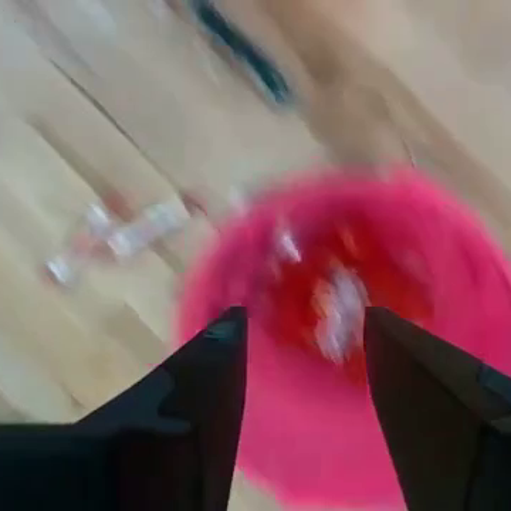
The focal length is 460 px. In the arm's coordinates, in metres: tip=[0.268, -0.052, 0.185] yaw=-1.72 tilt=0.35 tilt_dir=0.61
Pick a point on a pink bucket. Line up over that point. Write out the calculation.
Pink bucket: at (354, 327)
Where the gripper would land: (364, 251)
Error right in the picture ≈ -0.004 m
Error up in the picture ≈ -0.043 m
Picture right, in the arm's axes = (cos(yaw), sin(yaw)) = (cos(-1.72), sin(-1.72)) = (-0.149, -0.989)
Picture up, in the arm's axes = (-sin(yaw), cos(yaw)) = (0.989, -0.149)
Move = error right × picture right + error up × picture up = -0.004 × (-0.149, -0.989) + (-0.043) × (0.989, -0.149) = (-0.042, 0.010) m
Goal = tip + move = (0.268, -0.052) + (-0.042, 0.010) = (0.226, -0.042) m
Length of the move = √((-0.042)² + 0.010²) = 0.043 m
Already lined up (within 0.02 m)? 0.043 ≥ 0.02, so no
